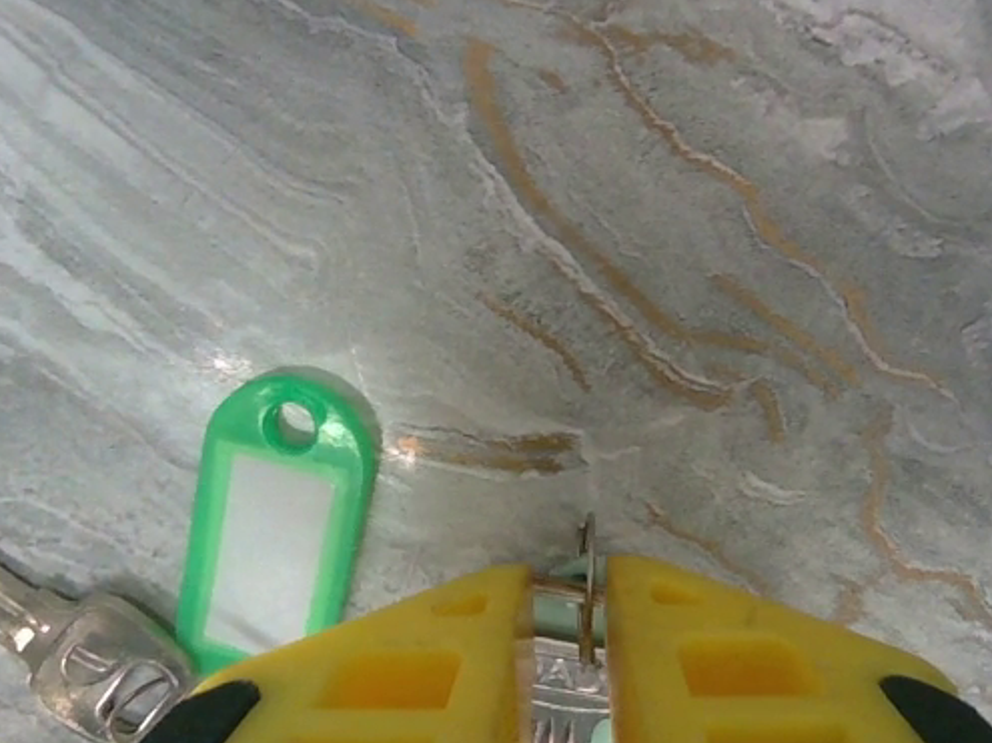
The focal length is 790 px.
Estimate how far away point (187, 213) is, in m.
0.095
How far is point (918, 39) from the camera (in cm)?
8.7
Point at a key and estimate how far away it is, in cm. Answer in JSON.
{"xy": [107, 669], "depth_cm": 10.8}
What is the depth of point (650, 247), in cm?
9.4
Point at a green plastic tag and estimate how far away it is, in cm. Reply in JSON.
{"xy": [289, 451], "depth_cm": 10.0}
